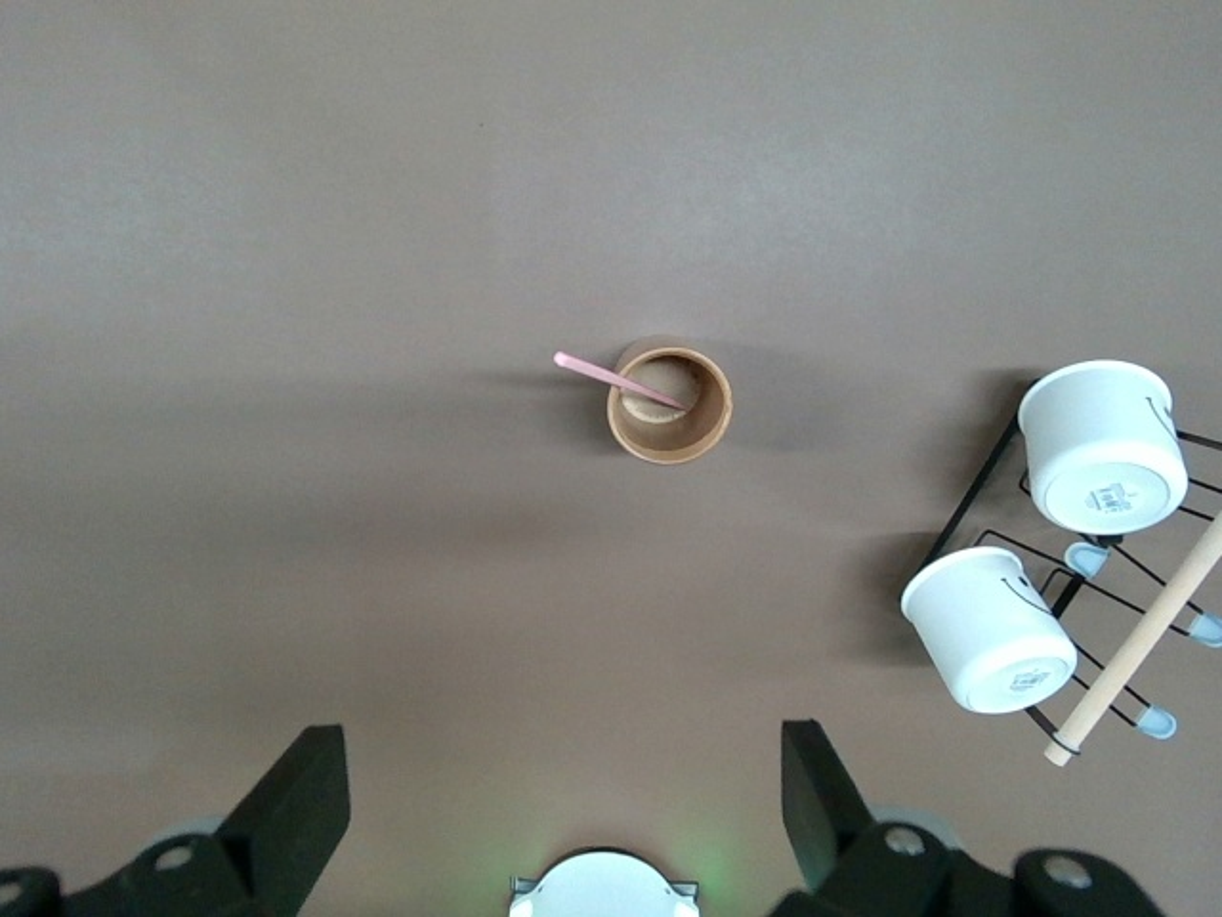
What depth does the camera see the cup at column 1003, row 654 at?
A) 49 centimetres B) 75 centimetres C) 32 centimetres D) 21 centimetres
A)
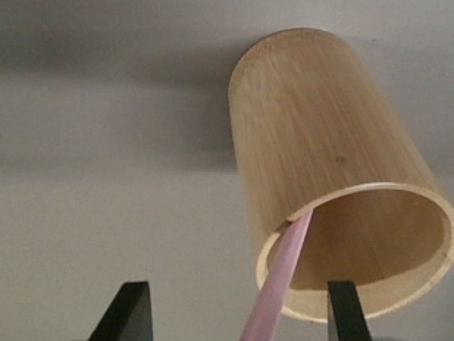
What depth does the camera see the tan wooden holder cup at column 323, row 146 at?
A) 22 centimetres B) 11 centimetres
A)
